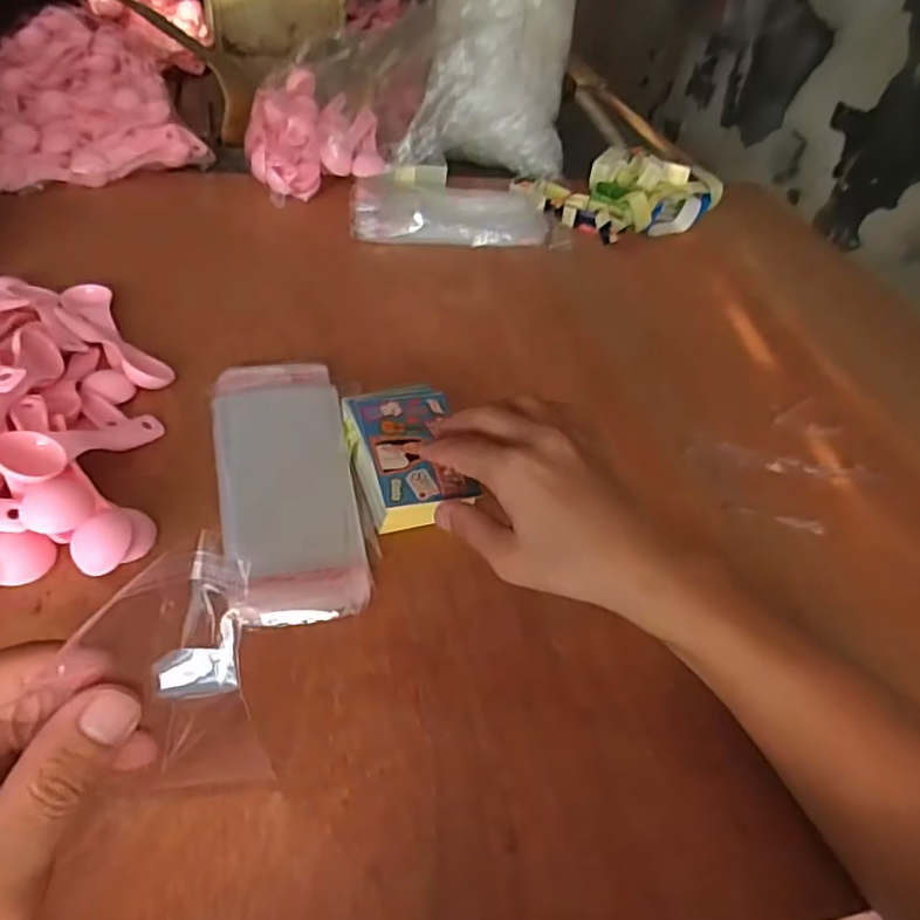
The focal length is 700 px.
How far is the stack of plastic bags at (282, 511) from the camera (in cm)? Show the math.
Opposite edges: (262, 365), (308, 624)
Physical size parallel to the image plane ≈ 17.2 cm
Apparent size = √((308 - 262)² + (624 - 365)²) = 263 px
Distance from the camera = focal length · physical size / apparent size = 700 · 17.2 / 263 = 45.8 cm
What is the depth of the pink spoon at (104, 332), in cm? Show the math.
Opposite edges: (72, 286), (159, 389)
Physical size parallel to the image plane ≈ 10.4 cm
Apparent size = √((159 - 72)² + (389 - 286)²) = 135 px
Distance from the camera = focal length · physical size / apparent size = 700 · 10.4 / 135 = 53.9 cm
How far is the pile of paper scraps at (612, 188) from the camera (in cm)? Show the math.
Opposite edges: (537, 206), (721, 182)
Physical size parallel to the image plane ≈ 22.3 cm
Apparent size = √((721 - 537)² + (206 - 182)²) = 186 px
Distance from the camera = focal length · physical size / apparent size = 700 · 22.3 / 186 = 83.9 cm
